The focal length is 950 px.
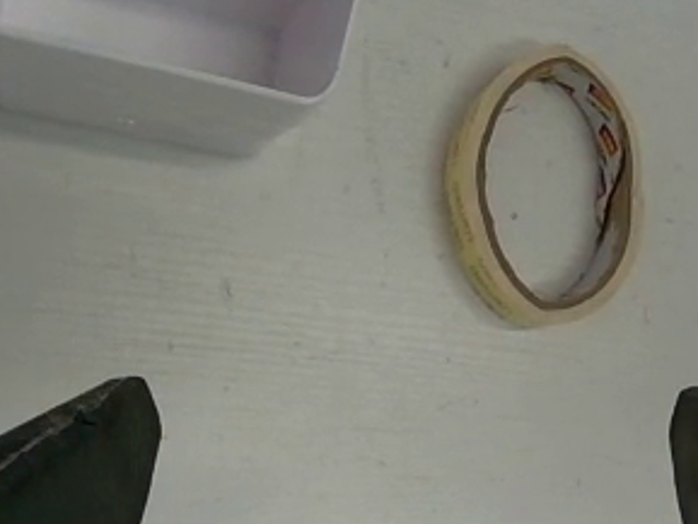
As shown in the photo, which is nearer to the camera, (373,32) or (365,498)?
(365,498)

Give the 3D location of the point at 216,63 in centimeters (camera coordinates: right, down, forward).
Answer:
(-4.4, -6.7, 33.0)

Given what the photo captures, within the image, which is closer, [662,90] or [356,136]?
[356,136]

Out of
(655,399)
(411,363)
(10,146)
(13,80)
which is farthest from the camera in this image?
(655,399)

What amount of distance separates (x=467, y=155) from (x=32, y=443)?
0.243 metres

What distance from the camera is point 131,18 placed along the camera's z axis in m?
0.322

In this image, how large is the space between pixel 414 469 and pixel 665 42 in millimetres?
208

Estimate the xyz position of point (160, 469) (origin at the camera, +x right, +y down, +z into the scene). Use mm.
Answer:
(-59, 66, 307)

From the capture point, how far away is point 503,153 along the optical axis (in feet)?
1.183

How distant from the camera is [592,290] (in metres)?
0.345

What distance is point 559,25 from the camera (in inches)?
14.83

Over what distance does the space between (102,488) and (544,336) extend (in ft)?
0.811

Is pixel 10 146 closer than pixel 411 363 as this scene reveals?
Yes

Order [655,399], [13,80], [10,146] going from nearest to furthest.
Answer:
[13,80], [10,146], [655,399]

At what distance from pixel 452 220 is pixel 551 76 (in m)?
0.074

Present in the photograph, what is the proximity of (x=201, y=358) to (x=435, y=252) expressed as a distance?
0.092 meters

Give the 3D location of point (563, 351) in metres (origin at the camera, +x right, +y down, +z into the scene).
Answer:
(0.082, 0.034, 0.357)

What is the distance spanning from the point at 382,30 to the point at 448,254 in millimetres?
86

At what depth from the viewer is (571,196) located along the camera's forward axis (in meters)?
0.367

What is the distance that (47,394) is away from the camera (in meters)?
0.300

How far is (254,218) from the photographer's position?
1.077 feet

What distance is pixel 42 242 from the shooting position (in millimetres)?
307

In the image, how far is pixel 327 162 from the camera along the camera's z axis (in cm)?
33.9
